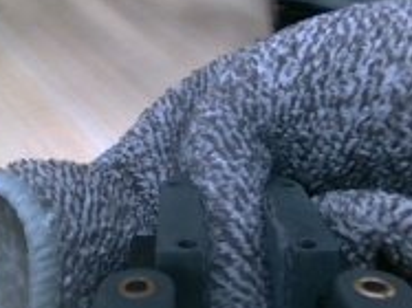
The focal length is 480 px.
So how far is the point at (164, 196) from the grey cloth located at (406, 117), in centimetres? ~4.6 cm
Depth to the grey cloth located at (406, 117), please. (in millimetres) ~88 mm
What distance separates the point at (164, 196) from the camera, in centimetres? ~8.7 cm
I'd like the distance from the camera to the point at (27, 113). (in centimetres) ~16.4 cm
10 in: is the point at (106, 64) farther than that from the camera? no
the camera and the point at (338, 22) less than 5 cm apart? no
